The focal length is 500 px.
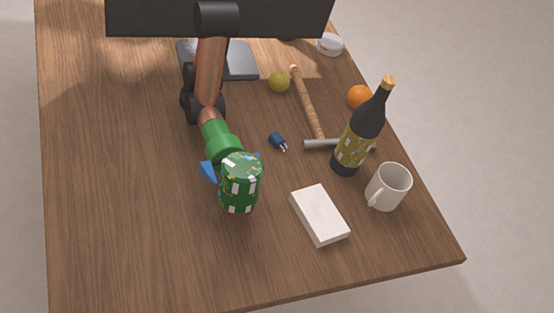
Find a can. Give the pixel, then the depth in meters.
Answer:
[330,45], 1.530 meters

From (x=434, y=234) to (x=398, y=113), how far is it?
61.89 inches

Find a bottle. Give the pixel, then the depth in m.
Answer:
[362,131], 1.125 m

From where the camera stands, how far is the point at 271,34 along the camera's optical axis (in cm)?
138.9

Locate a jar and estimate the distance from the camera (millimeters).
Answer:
(240, 184), 970 millimeters

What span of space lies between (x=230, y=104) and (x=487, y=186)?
1.687 metres

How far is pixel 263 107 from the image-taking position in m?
1.344

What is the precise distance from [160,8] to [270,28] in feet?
1.001

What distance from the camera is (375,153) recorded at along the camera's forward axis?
52.37 inches

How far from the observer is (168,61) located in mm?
1371

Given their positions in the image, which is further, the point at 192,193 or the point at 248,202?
the point at 192,193

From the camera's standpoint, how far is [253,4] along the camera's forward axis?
4.238 feet

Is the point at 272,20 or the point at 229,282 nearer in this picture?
the point at 229,282

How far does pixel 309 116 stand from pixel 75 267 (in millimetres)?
688

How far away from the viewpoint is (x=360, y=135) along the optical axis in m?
1.136

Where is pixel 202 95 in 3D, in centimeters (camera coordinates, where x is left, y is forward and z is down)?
(17.2, 114.1, -14.0)

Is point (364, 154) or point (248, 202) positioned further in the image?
point (364, 154)

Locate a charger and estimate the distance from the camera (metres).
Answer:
(277, 141), 1.239 metres

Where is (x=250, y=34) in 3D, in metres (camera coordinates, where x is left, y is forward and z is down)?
(0.073, 1.367, -0.337)

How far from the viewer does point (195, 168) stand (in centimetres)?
116.4

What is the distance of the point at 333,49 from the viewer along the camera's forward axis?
1525 millimetres
